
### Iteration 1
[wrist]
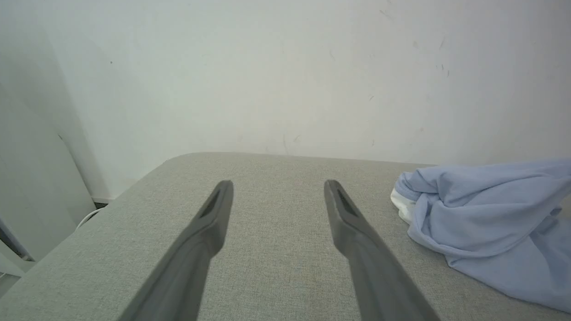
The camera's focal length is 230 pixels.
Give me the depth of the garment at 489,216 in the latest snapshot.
The garment at 489,216 in the latest snapshot sits about 8.6 inches away.


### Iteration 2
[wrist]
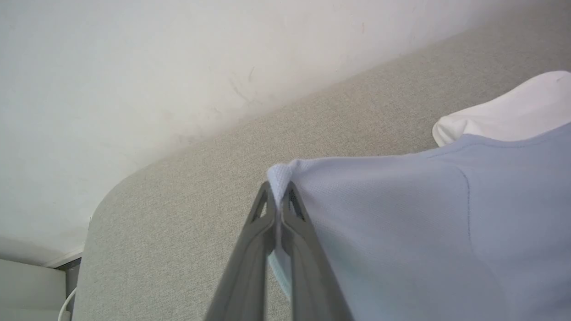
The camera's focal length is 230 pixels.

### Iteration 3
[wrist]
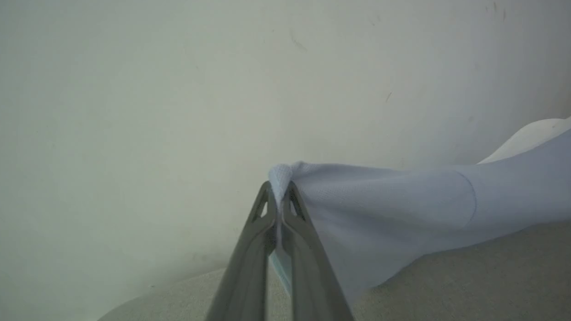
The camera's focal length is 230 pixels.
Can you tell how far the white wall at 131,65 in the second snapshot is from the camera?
14.1 inches from the camera.

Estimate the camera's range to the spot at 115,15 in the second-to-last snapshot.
The camera is 11.9 inches from the spot at 115,15 in the second-to-last snapshot.

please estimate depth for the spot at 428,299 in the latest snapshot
About 8.5 inches.

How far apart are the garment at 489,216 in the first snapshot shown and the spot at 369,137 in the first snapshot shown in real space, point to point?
That's roughly 18.4 inches.

